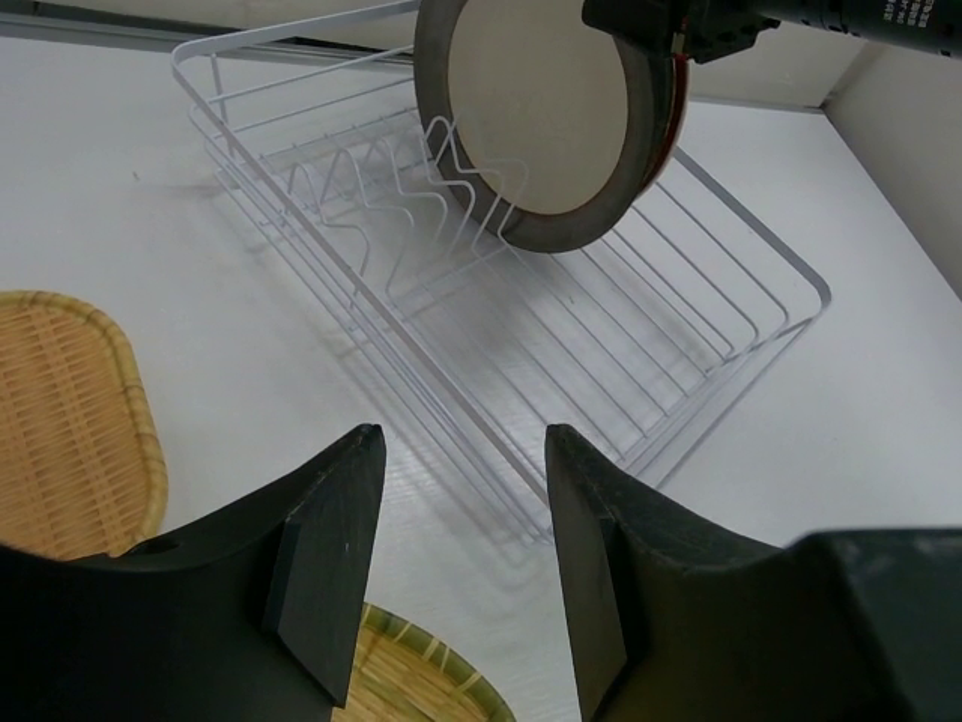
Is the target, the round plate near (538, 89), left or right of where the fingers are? right
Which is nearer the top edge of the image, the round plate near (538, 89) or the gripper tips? The round plate near (538, 89)
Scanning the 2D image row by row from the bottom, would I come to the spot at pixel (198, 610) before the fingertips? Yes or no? Yes
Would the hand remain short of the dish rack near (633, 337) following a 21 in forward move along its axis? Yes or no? No
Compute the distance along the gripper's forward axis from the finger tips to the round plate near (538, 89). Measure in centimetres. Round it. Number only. 34
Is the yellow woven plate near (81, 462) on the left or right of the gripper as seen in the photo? left
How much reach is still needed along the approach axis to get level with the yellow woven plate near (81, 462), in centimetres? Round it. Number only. 9
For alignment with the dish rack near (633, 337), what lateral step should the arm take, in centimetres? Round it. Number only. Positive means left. -14
